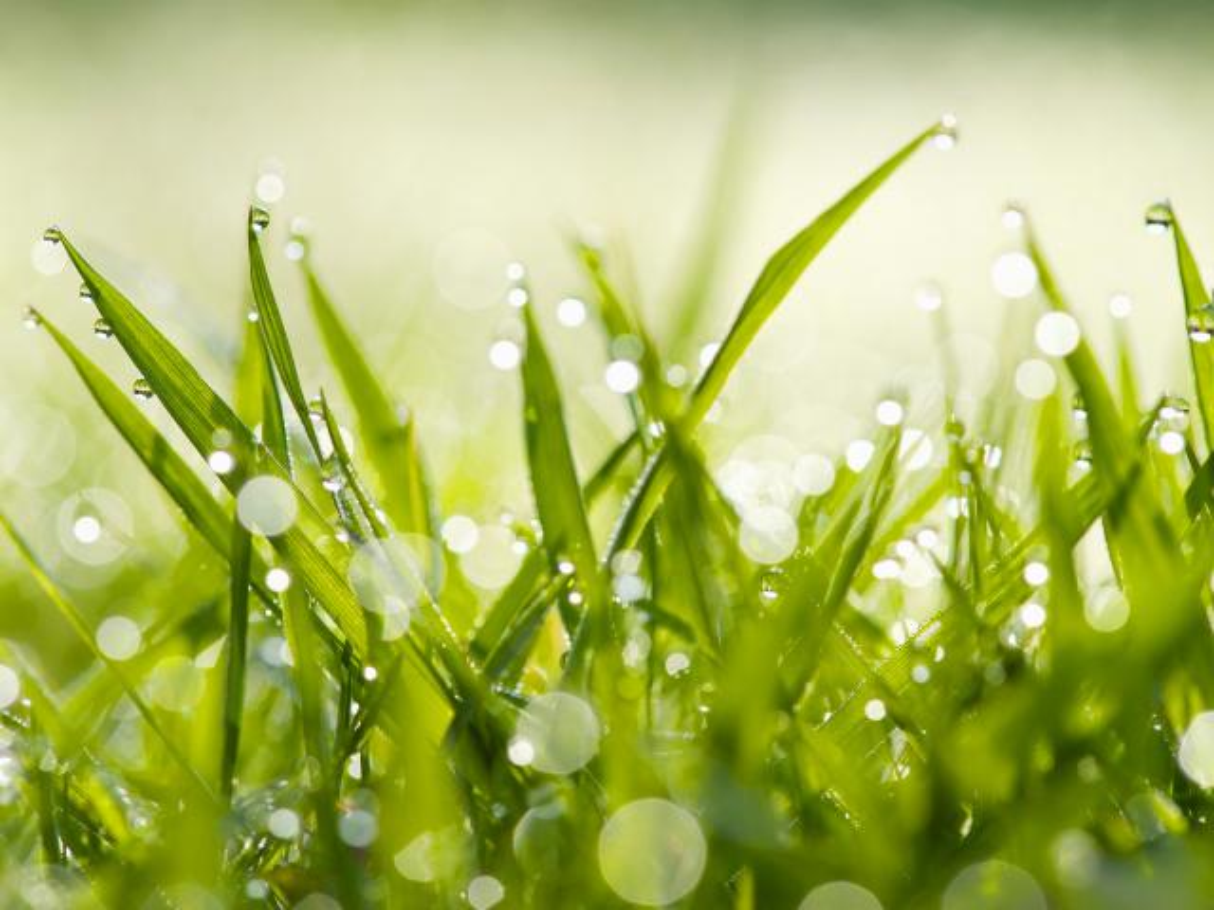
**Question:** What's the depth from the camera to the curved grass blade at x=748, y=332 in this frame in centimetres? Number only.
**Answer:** 17.4

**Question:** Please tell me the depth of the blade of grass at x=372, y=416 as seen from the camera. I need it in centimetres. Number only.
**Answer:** 19.5

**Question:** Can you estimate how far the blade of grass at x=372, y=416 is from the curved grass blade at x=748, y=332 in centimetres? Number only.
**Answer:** 3.7

